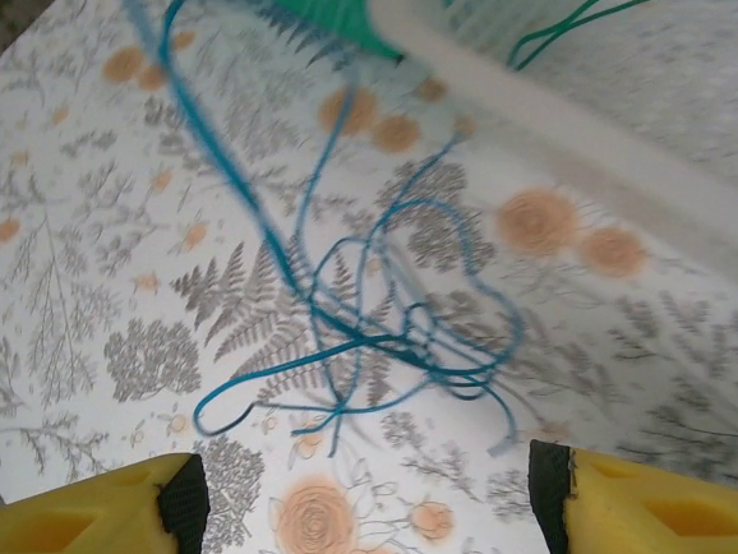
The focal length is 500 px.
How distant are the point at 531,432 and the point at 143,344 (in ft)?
0.75

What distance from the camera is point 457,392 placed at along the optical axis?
24.9 centimetres

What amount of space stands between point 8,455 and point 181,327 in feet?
0.43

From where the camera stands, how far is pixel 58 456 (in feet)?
0.95

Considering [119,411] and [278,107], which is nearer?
[119,411]

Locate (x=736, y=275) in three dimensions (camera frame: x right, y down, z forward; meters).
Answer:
(0.176, -0.001, 0.237)

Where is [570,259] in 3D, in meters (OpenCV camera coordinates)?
(0.105, -0.009, 0.261)

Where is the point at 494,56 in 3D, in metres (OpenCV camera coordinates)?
(0.074, -0.129, 0.292)

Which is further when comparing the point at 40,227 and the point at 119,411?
the point at 40,227

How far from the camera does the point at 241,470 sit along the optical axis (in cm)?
26.1

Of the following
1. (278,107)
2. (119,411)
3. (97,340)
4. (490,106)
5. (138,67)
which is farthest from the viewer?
(138,67)

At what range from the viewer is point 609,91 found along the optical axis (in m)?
0.29

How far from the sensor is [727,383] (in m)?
0.22

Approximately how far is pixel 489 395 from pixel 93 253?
27.9 centimetres

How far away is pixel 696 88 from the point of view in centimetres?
27.4

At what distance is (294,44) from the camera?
37.2 centimetres

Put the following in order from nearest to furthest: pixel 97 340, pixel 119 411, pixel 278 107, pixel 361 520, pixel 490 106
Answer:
pixel 490 106
pixel 361 520
pixel 119 411
pixel 97 340
pixel 278 107

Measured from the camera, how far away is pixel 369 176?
0.31m

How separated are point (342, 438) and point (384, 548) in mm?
55

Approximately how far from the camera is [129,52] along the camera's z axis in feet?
1.37

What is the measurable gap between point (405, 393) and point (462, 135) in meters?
0.16

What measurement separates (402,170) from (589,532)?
256 millimetres

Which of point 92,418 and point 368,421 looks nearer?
point 368,421
